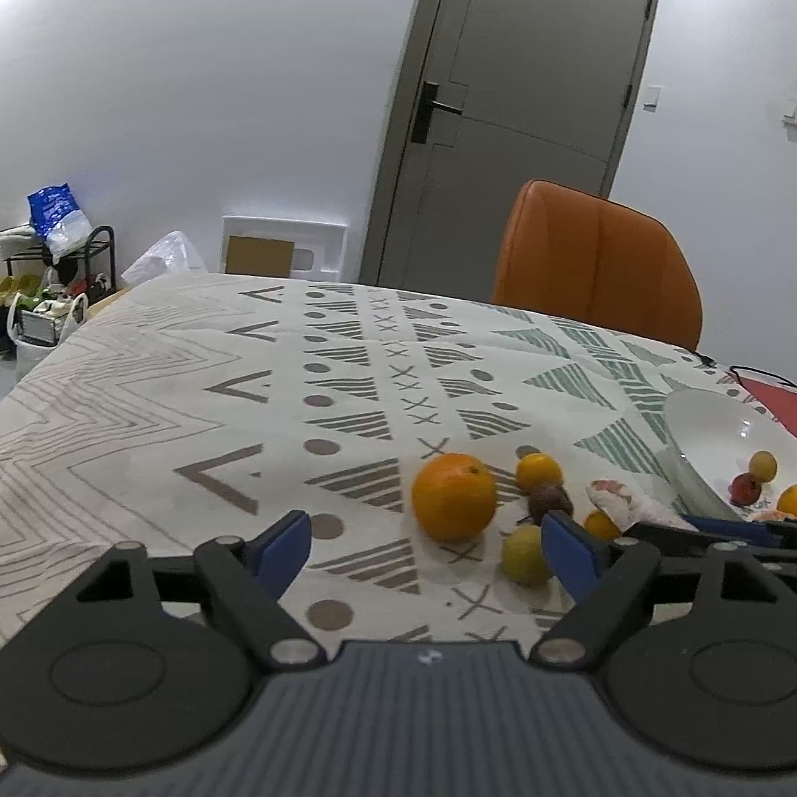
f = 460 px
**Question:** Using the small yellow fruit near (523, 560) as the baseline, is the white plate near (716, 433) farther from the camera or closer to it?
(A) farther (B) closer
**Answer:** (A) farther

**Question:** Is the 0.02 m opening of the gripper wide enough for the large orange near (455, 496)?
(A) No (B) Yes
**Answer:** (A) No

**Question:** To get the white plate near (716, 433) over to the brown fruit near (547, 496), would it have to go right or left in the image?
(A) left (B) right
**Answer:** (A) left

